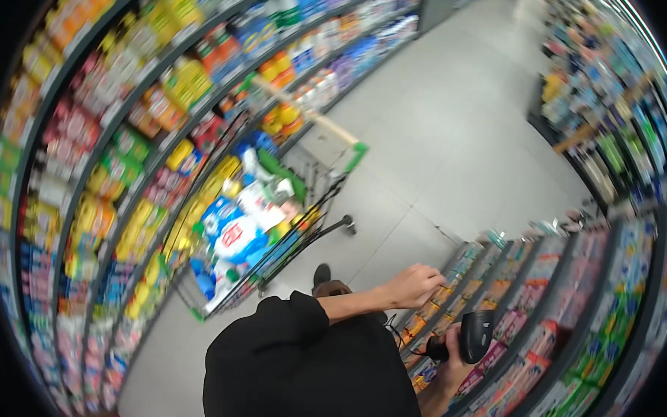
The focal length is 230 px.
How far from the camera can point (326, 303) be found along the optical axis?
0.401 m

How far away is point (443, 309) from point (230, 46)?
1609mm

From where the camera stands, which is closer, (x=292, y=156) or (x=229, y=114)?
(x=229, y=114)

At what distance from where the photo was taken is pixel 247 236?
796 mm

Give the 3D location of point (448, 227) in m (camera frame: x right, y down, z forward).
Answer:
(0.768, 0.135, 1.401)

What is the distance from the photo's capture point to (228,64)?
772mm

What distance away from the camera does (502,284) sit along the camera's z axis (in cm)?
73.1

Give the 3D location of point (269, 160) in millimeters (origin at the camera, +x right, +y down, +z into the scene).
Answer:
(-252, -188, 865)

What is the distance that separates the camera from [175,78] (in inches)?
24.37

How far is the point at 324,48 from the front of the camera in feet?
3.816

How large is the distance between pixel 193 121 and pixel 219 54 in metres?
0.306

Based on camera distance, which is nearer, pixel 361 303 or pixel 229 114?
pixel 361 303

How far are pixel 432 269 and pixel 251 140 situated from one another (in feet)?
3.813

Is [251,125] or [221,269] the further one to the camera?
[251,125]

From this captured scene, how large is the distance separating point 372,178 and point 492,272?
3.561ft

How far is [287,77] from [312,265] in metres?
1.183

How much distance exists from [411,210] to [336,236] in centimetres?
54.0

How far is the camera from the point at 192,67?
2.127ft

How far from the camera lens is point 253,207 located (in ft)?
2.757

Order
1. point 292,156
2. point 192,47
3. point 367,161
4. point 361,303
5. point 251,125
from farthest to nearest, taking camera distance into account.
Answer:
1. point 367,161
2. point 292,156
3. point 251,125
4. point 192,47
5. point 361,303

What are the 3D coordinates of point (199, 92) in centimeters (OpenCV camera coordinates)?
(-57.5, -48.1, 75.7)

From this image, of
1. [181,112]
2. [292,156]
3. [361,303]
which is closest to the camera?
[361,303]

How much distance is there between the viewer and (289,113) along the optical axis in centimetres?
138.8
